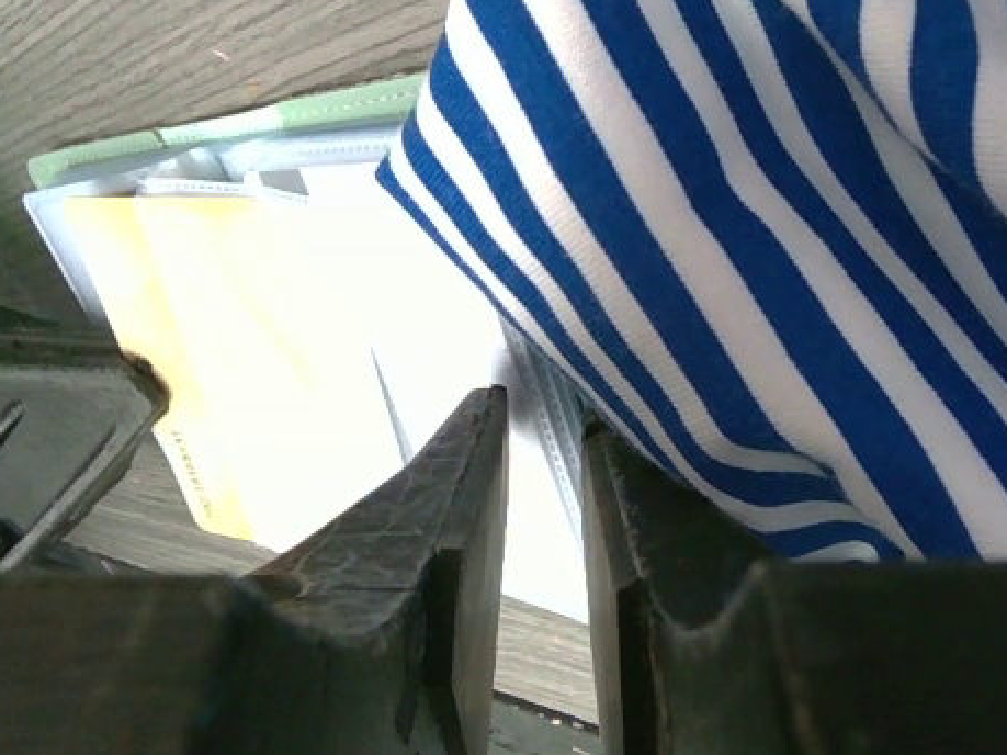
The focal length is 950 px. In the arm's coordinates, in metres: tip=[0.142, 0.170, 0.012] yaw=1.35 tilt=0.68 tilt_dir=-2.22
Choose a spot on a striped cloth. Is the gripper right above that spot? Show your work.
Striped cloth: at (1003, 207)
Spot straight below the gripper: (542, 421)
Gap right in the image ≈ 0.058 m
Gap up in the image ≈ 0.063 m
Image right, in the arm's axes = (cos(yaw), sin(yaw)) = (cos(1.35), sin(1.35)) = (0.219, 0.976)
Image up, in the arm's axes = (-sin(yaw), cos(yaw)) = (-0.976, 0.219)
Move = gap right × image right + gap up × image up = 0.058 × (0.219, 0.976) + 0.063 × (-0.976, 0.219) = (-0.049, 0.070) m
New position = tip + move = (0.142, 0.170) + (-0.049, 0.070) = (0.093, 0.240) m
Length of the move = √((-0.049)² + 0.070²) = 0.085 m
Lined up (within 0.02 m)? 0.085 ≥ 0.02, so no
